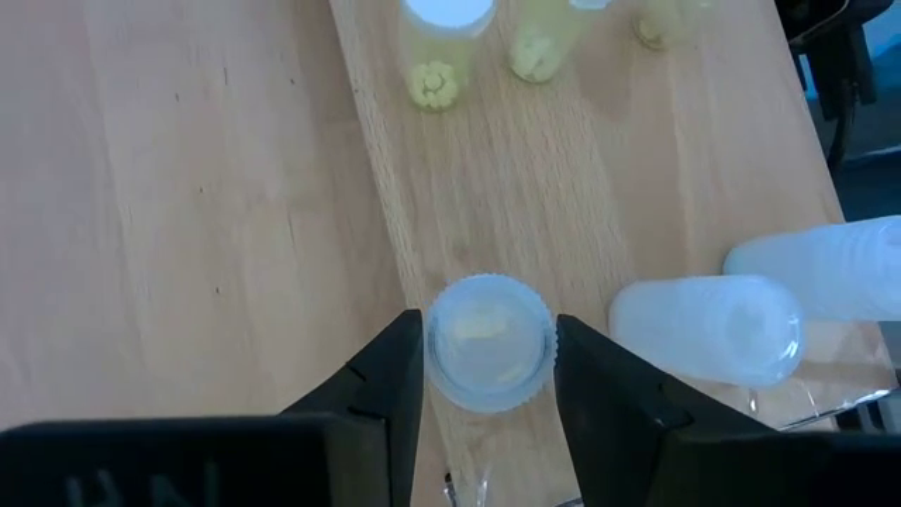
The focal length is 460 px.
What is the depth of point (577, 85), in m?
0.194
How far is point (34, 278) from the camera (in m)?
0.203
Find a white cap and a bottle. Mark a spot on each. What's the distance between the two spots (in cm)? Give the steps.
White cap: pixel (489, 323), depth ≈ 10.5 cm
Bottle: pixel (442, 26), depth ≈ 12.4 cm
Difference in the image plane ≈ 7.9 cm
Depth difference = 12.4 - 10.5 = 1.9 cm
Distance = √(difference in the image plane² + depth difference²) = √(7.9² + 1.9²) = 8.1 cm
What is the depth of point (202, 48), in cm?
22.1
